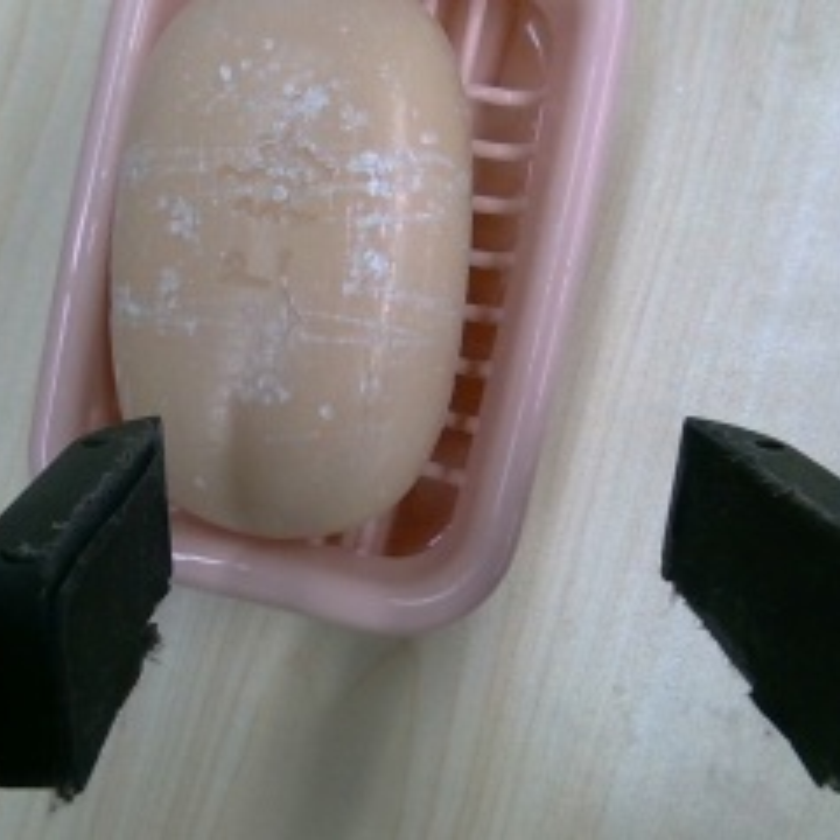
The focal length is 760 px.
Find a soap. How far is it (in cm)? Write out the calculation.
Position in the image: (295, 218)
Edges: (110, 269), (463, 269)
Size in the image = 463 - 110 = 353 px
Real size ≈ 5.6 cm
Distance = focal length · real size / size in the image = 760 · 5.6 / 353 = 12.1 cm
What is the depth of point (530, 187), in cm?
12.8
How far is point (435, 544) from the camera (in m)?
0.130
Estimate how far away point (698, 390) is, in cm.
14.9
